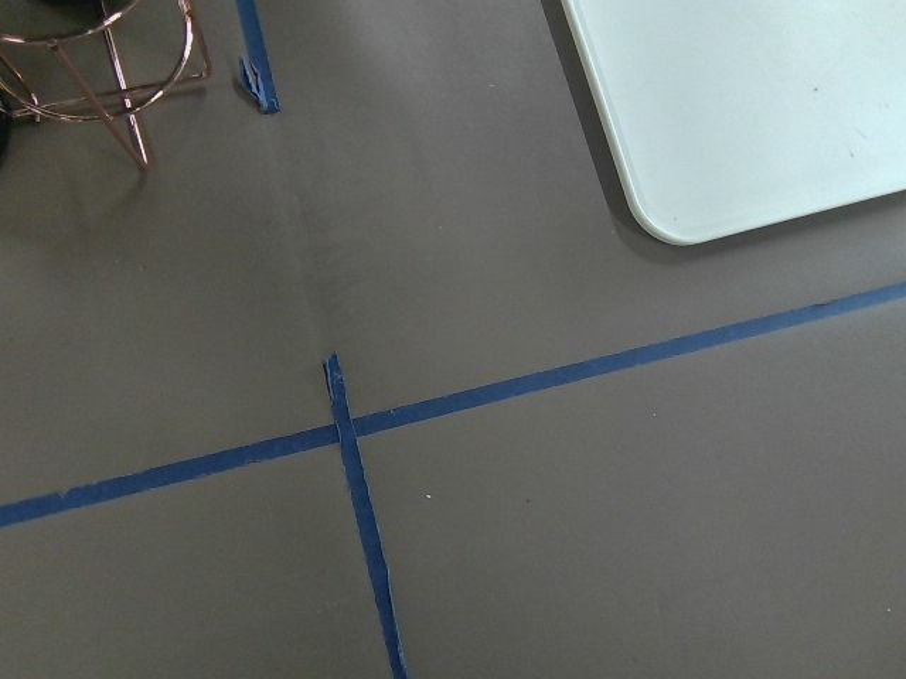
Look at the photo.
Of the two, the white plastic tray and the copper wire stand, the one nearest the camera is the copper wire stand.
